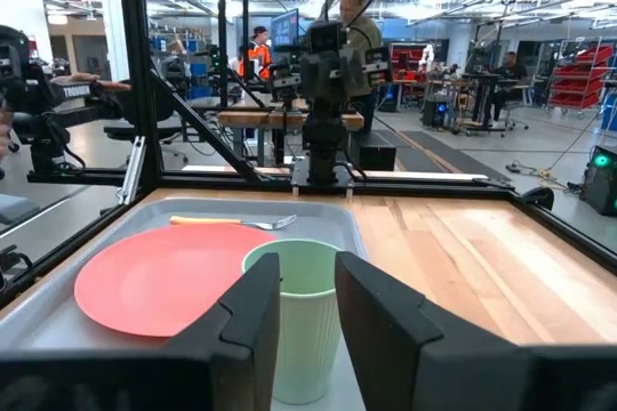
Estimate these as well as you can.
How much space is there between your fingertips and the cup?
14.4 cm
